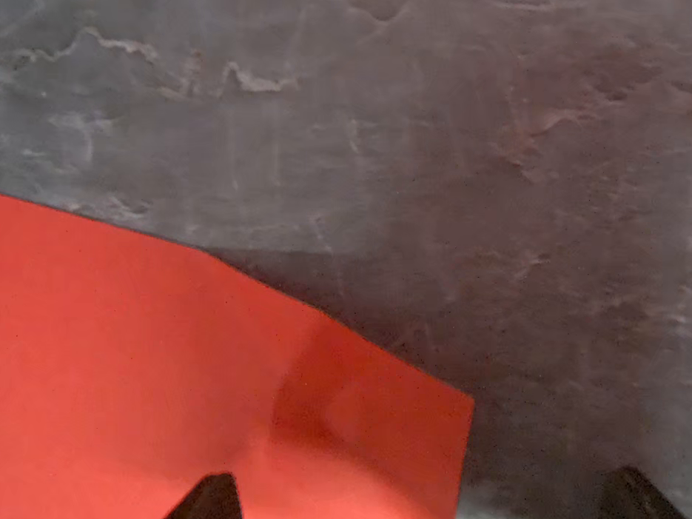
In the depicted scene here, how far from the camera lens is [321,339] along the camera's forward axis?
10.9 cm

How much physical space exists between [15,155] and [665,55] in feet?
0.460

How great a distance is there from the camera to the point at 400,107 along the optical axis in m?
0.099

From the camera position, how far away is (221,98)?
0.109 m

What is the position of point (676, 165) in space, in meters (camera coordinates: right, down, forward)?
(0.064, -0.017, 0.087)

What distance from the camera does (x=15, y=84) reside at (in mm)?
121

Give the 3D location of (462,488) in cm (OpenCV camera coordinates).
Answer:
(2.5, 4.4, 10.5)

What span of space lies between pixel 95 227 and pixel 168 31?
0.043m

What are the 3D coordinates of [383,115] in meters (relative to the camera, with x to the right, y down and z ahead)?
(0.008, -0.028, 0.101)

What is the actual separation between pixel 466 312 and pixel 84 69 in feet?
0.317

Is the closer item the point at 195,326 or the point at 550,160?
the point at 550,160

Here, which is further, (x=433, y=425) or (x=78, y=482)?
(x=78, y=482)

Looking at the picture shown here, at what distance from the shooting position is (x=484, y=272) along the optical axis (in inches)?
3.89

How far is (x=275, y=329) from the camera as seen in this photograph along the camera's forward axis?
0.111m

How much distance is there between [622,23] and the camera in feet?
0.284

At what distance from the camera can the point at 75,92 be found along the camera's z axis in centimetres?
11.8

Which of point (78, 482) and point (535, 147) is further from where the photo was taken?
point (78, 482)

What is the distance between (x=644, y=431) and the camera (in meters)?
0.094

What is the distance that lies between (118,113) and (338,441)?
0.268 feet

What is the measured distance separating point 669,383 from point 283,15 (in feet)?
0.343
